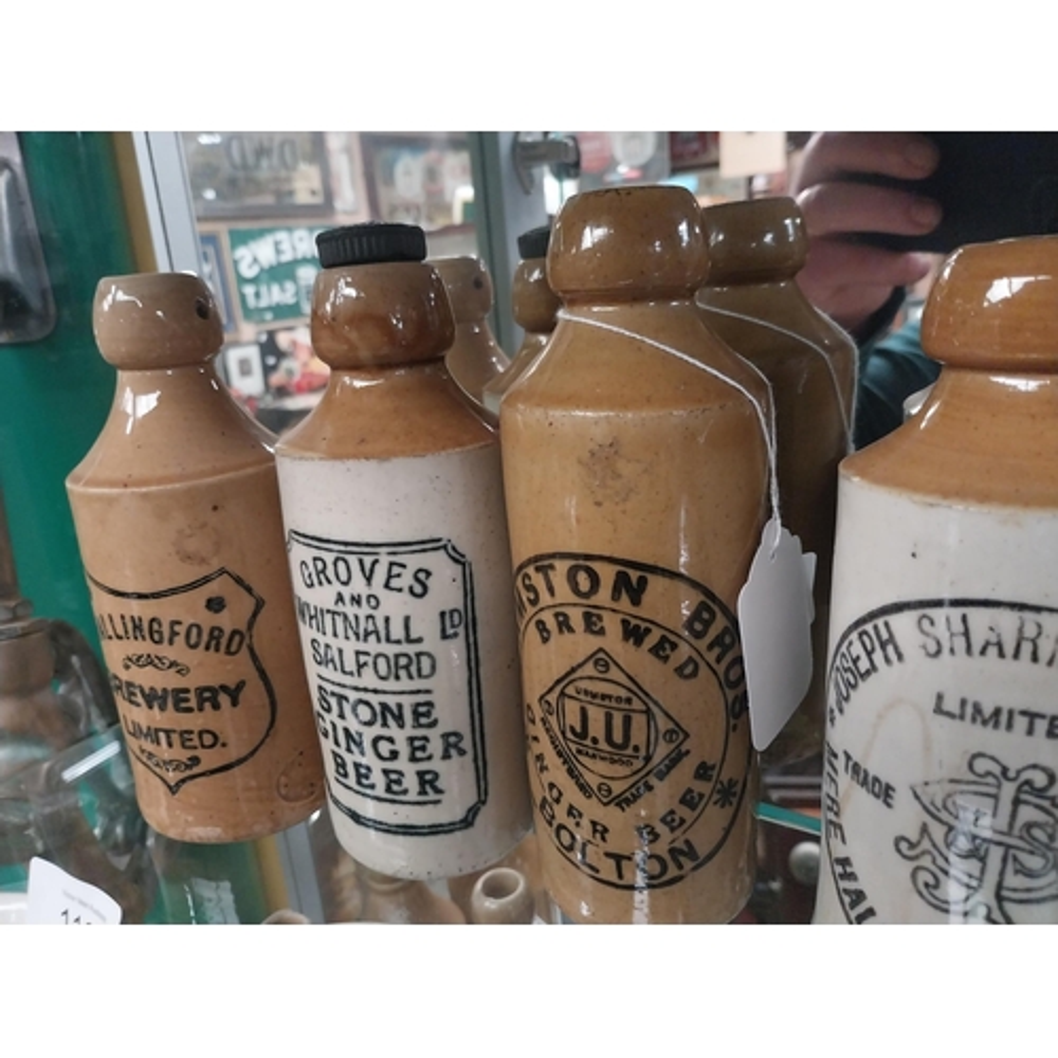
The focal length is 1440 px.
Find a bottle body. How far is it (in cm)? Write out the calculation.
Pixel: (405, 574)
Opposite edges: (367, 231), (436, 879)
Size in the image = sqrt((436 - 367)^2 + (879 - 231)^2) = 652 px
Actual size ≈ 17.1 cm
Depth = focal length * actual size / size in the image = 1440 * 17.1 / 652 = 37.8 cm
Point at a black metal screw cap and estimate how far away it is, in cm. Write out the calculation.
Pixel: (369, 244)
Opposite edges: (316, 248), (424, 240)
Size in the image = sqrt((424 - 316)^2 + (248 - 240)^2) = 108 px
Actual size ≈ 2.8 cm
Depth = focal length * actual size / size in the image = 1440 * 2.8 / 108 = 37.3 cm
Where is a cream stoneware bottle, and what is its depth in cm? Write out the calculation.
Pixel: (633, 568)
Opposite edges: (627, 193), (646, 917)
Size in the image = sqrt((646 - 627)^2 + (917 - 193)^2) = 724 px
Actual size ≈ 17.6 cm
Depth = focal length * actual size / size in the image = 1440 * 17.6 / 724 = 35.0 cm
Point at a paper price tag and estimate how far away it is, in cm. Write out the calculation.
Pixel: (777, 631)
Opposite edges: (762, 750), (781, 525)
Size in the image = sqrt((781 - 762)^2 + (750 - 525)^2) = 226 px
Actual size ≈ 5.7 cm
Depth = focal length * actual size / size in the image = 1440 * 5.7 / 226 = 36.3 cm
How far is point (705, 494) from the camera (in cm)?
34.0
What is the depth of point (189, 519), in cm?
39.9
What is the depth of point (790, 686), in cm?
37.1
